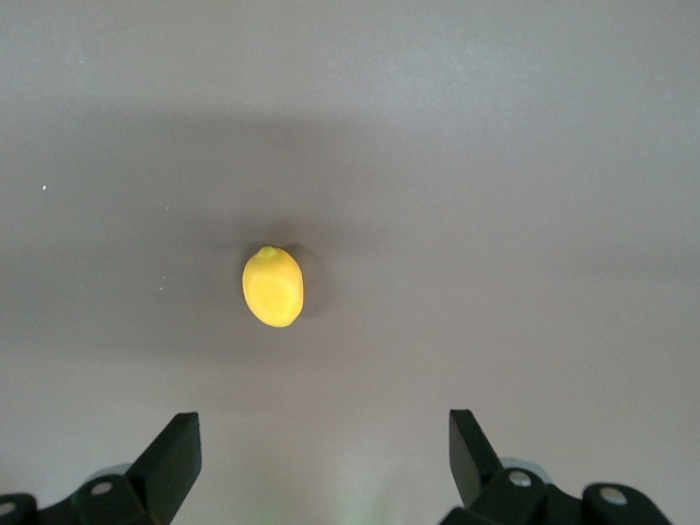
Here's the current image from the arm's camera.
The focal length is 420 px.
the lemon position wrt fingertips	Left 6.8 cm / up 0.7 cm / forward 27.8 cm.
